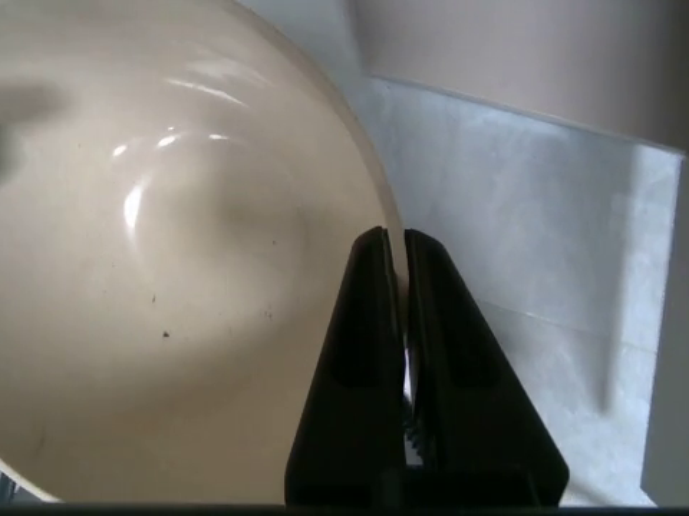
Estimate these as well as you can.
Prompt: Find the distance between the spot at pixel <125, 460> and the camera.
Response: 0.153 metres.

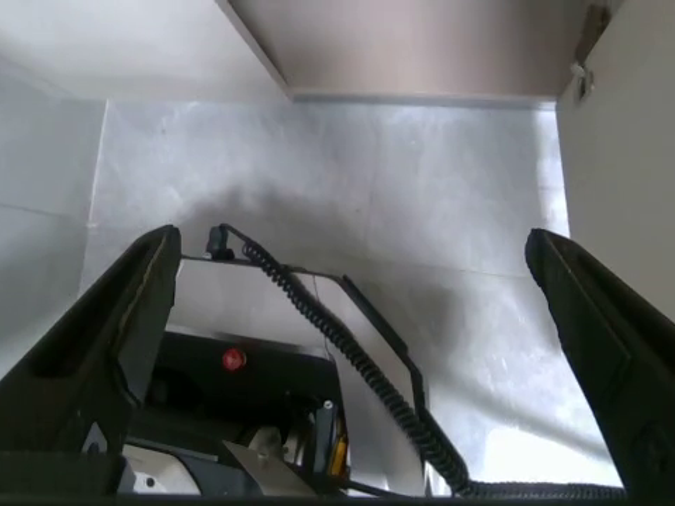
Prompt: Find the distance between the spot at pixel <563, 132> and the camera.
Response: 0.617 metres.

